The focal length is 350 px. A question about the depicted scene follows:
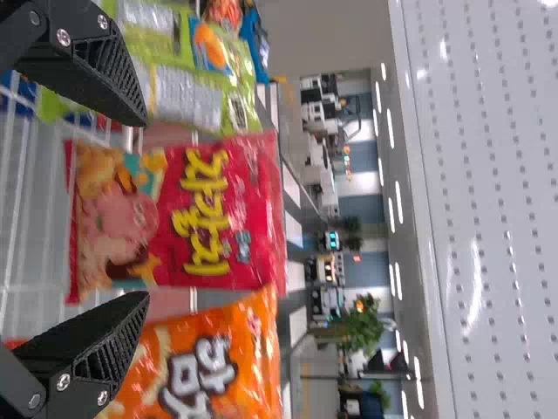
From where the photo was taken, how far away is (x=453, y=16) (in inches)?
15.34

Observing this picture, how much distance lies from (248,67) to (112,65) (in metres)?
0.344

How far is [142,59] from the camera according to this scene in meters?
0.342

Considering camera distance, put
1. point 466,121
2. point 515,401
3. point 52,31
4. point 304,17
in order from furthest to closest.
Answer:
point 304,17 > point 466,121 > point 515,401 > point 52,31

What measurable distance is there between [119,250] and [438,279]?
1.017 feet

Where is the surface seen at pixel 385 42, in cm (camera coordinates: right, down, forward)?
(63.6, -102.3, 211.2)

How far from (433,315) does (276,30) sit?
6.852 ft

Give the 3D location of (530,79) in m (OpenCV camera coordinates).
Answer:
(0.262, -0.135, 0.360)

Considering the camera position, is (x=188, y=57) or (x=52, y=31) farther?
(x=188, y=57)

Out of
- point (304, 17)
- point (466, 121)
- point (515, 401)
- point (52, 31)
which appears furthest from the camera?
point (304, 17)

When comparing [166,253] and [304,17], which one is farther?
[304,17]

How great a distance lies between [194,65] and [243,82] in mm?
67

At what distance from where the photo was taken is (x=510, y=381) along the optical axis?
30.5 centimetres

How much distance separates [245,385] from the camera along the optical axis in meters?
0.314

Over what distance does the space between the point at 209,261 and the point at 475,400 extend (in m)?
0.273

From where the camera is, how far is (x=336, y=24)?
198.8 centimetres

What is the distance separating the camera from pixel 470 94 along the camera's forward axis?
1.209 ft

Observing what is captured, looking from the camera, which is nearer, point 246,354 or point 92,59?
point 92,59

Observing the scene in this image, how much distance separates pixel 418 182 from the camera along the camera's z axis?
360 mm

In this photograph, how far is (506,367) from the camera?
30.8 centimetres

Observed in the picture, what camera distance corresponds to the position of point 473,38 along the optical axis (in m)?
0.380

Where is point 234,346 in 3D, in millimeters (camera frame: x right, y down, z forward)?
(-44, 127, 312)

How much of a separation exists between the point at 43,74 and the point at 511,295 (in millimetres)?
384
